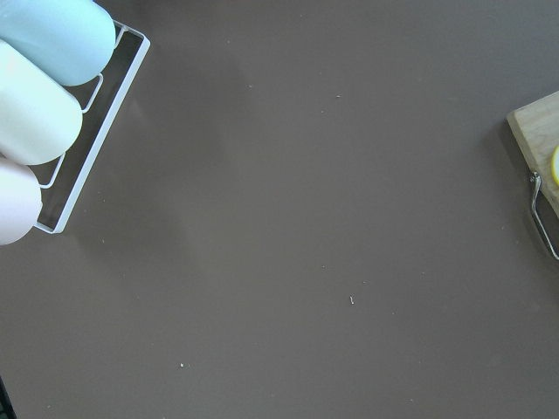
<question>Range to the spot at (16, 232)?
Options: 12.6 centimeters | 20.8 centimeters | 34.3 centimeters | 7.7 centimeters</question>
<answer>34.3 centimeters</answer>
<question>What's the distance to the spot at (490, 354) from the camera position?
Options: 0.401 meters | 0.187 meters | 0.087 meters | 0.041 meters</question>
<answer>0.401 meters</answer>
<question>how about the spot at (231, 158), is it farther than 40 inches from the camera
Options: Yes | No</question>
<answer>No</answer>
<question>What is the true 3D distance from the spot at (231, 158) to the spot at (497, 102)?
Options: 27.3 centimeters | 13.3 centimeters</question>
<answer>27.3 centimeters</answer>
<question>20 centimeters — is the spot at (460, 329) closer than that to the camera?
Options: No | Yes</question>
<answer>No</answer>
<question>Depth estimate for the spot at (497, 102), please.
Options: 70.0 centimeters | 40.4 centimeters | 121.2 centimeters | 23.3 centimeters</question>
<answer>40.4 centimeters</answer>
